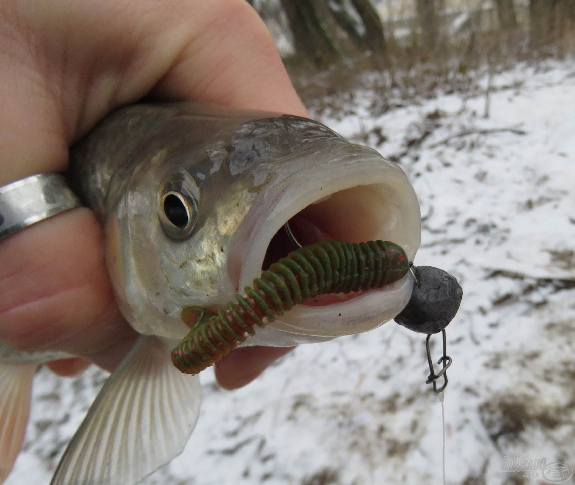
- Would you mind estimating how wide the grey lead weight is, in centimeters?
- 1.1cm or so.
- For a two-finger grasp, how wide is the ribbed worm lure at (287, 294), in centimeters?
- Approximately 0.7cm.
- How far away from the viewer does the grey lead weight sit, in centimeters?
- Roughly 9.2cm.
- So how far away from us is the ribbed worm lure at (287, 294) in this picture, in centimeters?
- Its depth is about 7.7cm.
